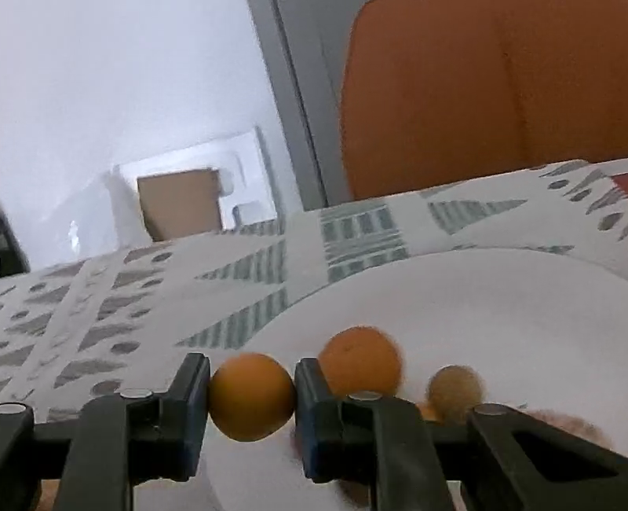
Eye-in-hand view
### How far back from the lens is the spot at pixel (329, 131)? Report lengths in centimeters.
167.0

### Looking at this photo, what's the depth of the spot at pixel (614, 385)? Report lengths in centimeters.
22.3

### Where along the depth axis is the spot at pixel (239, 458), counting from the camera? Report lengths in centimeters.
22.6

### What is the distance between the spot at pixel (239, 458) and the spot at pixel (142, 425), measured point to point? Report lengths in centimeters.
14.2

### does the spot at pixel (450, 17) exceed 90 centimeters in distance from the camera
nope

